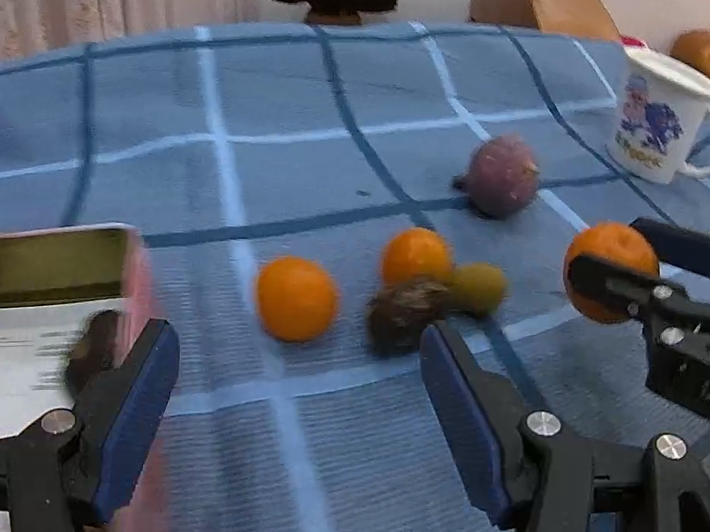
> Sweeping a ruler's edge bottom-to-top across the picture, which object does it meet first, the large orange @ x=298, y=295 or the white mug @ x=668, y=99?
the large orange
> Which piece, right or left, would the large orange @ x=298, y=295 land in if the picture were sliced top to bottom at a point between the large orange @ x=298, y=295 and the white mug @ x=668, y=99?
left
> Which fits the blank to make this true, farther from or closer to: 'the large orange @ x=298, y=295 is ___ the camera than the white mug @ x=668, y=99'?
closer to
